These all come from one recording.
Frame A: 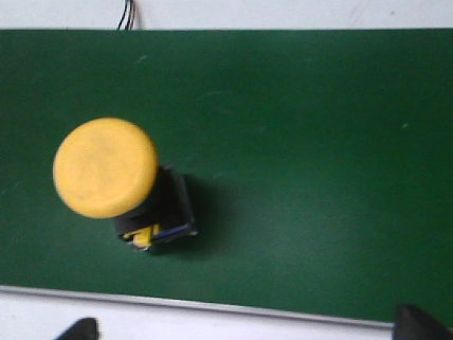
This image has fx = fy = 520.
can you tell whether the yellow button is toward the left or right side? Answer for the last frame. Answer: left
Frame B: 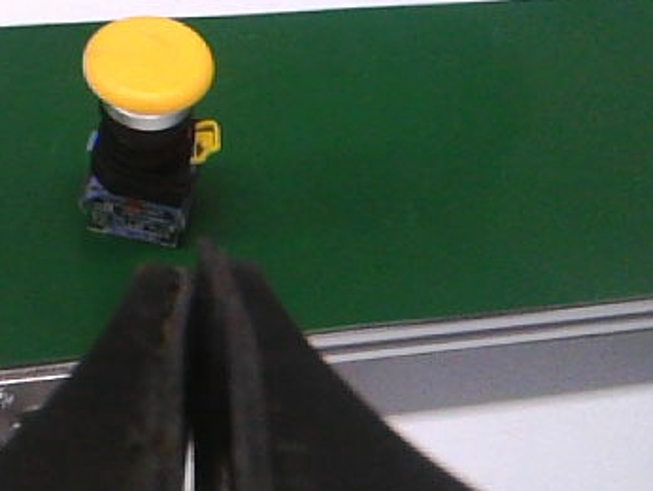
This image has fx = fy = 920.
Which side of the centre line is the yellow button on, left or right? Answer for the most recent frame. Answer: left
